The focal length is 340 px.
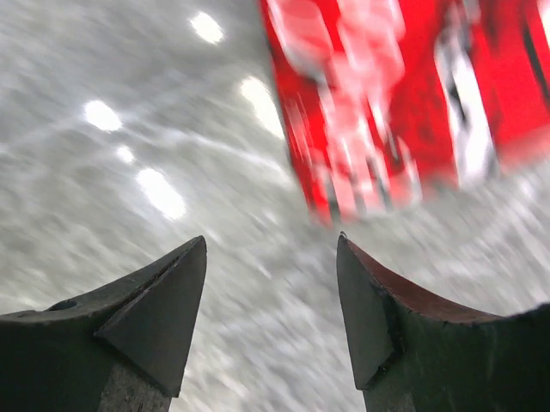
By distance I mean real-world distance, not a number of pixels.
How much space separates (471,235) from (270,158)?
16.4cm

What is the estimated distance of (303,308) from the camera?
261 mm

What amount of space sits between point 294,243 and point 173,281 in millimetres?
157

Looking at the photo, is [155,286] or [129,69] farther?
[129,69]

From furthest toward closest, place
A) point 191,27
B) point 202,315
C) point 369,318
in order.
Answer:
point 202,315 → point 191,27 → point 369,318

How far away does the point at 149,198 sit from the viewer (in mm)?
251

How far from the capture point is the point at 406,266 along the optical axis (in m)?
0.259

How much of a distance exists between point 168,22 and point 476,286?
30.4cm

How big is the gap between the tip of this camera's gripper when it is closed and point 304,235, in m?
0.108

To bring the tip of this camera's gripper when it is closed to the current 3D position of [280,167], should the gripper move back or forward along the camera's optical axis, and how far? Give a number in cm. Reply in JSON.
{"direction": "forward", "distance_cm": 10.1}

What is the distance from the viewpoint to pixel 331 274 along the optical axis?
0.258 m

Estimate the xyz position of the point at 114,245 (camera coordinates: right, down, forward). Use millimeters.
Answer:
(-126, 31, 254)

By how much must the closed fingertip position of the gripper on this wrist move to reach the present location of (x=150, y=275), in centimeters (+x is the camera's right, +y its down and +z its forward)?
(-3.3, 0.3, -5.0)

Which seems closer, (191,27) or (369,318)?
(369,318)

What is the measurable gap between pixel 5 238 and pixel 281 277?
210 millimetres

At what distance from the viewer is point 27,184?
0.816 feet

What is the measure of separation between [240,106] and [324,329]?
181 mm

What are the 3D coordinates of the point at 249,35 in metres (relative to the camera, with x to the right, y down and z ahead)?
(-0.023, -0.121, 0.241)

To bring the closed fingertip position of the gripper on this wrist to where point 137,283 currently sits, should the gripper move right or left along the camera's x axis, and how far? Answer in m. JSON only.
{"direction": "left", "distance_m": 0.035}

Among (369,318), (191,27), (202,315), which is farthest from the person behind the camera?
(202,315)

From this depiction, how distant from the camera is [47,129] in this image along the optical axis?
24.5 centimetres

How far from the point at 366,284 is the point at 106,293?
0.228ft

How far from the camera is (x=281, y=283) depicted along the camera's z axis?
0.258 m

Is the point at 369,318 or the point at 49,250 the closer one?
the point at 369,318

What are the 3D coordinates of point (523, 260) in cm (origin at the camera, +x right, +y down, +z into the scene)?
(18.8, 4.4, 26.0)

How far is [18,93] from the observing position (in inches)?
9.54

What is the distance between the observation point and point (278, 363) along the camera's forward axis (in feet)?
0.868
